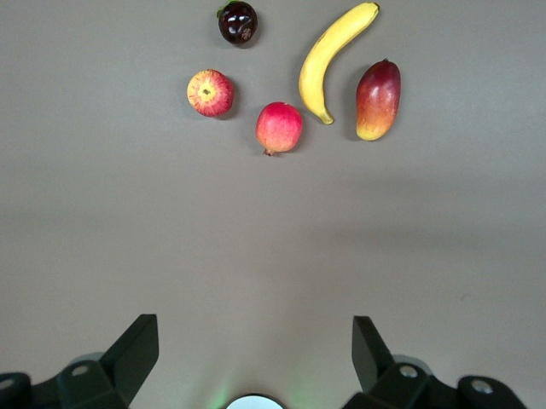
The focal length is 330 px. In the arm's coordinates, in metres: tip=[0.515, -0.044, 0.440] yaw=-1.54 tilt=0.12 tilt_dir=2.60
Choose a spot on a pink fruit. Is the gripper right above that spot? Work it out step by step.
Pink fruit: pixel (279, 123)
Spot straight below the gripper: (285, 196)
Offset right in the picture: about -0.005 m
Offset up in the picture: about 0.124 m
Picture right, in the arm's axes = (cos(yaw), sin(yaw)) = (cos(-1.54), sin(-1.54)) = (0.031, -1.000)
Picture up, in the arm's axes = (-sin(yaw), cos(yaw)) = (1.000, 0.031)
Move = offset right * picture right + offset up * picture up = -0.005 * (0.031, -1.000) + 0.124 * (1.000, 0.031) = (0.124, 0.009) m
Target = tip + move = (0.515, -0.044) + (0.124, 0.009) = (0.639, -0.035) m
Length of the move = sqrt(0.124^2 + 0.009^2) = 0.124 m
Lined up (within 0.02 m)? 0.124 >= 0.02, so no
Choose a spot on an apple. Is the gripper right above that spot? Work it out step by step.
Apple: pixel (209, 87)
Spot straight below the gripper: (285, 196)
Offset right in the picture: about -0.112 m
Offset up in the picture: about 0.183 m
Picture right, in the arm's axes = (cos(yaw), sin(yaw)) = (cos(-1.54), sin(-1.54)) = (0.031, -1.000)
Picture up, in the arm's axes = (-sin(yaw), cos(yaw)) = (1.000, 0.031)
Move = offset right * picture right + offset up * picture up = -0.112 * (0.031, -1.000) + 0.183 * (1.000, 0.031) = (0.180, 0.118) m
Target = tip + move = (0.515, -0.044) + (0.180, 0.118) = (0.695, 0.074) m
Length of the move = sqrt(0.180^2 + 0.118^2) = 0.215 m
Lined up (within 0.02 m)? 0.215 >= 0.02, so no
